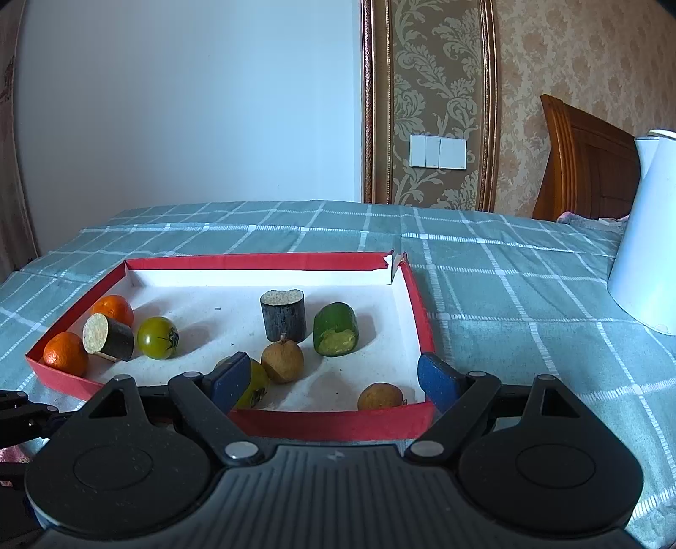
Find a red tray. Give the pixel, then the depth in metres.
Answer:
(338, 422), 0.151 metres

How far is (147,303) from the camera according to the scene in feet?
0.966

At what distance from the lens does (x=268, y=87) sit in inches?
29.39

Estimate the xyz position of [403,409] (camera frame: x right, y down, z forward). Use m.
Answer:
(0.035, 0.065, 0.148)

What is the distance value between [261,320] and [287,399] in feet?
0.312

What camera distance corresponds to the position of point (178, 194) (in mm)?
862

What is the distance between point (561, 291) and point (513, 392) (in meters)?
0.316

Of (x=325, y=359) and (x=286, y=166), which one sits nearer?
(x=325, y=359)

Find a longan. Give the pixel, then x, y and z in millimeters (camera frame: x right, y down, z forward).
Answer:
(380, 397), at (26, 65, 168)

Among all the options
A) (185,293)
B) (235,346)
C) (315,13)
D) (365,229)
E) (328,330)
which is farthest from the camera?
(315,13)

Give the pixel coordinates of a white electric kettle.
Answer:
(647, 254)

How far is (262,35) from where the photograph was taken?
66.9 centimetres

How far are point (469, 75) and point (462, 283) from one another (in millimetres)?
728

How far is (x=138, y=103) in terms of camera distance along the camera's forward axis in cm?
70.7

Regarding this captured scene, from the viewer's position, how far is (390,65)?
0.667 m

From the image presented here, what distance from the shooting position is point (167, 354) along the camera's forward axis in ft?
0.705

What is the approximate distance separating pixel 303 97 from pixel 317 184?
26.1cm

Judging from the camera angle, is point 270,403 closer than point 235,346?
Yes

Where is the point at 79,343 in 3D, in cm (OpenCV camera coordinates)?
(-20.8, 5.0, 19.0)

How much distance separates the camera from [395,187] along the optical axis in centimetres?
82.7
